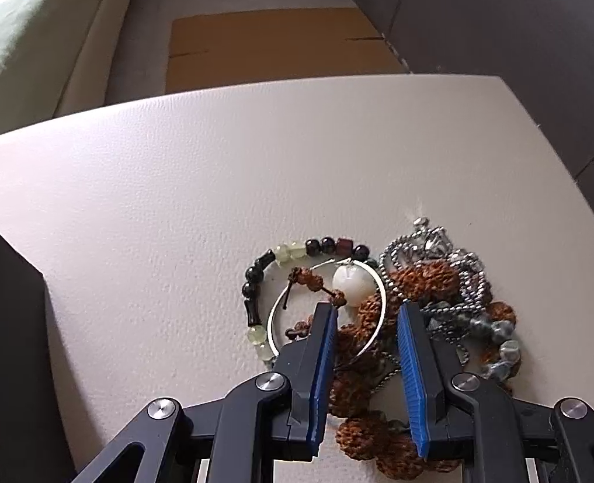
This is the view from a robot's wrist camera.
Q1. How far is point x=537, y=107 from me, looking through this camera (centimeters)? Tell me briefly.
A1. I'd estimate 51.3 cm.

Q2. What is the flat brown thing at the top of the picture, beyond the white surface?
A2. Something like a piece of cardboard

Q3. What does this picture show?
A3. A black and blue two-fingered gripper is held over a pile of beaded jewelry and a silver-colored ring on a white surface.

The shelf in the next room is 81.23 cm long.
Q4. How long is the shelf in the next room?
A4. The shelf in the next room is 81.23 cm long.

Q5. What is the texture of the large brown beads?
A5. They are rough and bumpy, with deep grooves.

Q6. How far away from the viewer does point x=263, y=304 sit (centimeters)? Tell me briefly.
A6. Estimated at 14.8 cm.

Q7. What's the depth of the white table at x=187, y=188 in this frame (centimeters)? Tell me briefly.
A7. Estimated at 17.2 cm.

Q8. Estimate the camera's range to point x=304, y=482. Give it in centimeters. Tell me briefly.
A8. About 11.5 cm.

